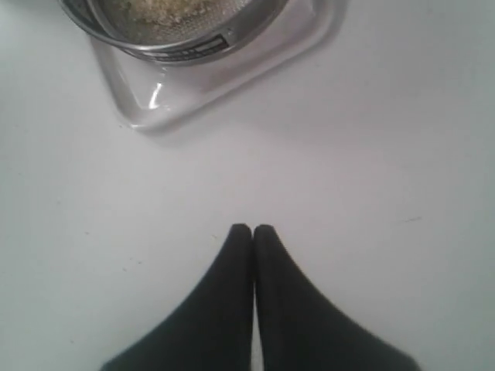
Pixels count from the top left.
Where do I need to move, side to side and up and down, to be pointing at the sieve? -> 17 mm left, 70 mm up
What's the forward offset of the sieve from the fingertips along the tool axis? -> 182 mm
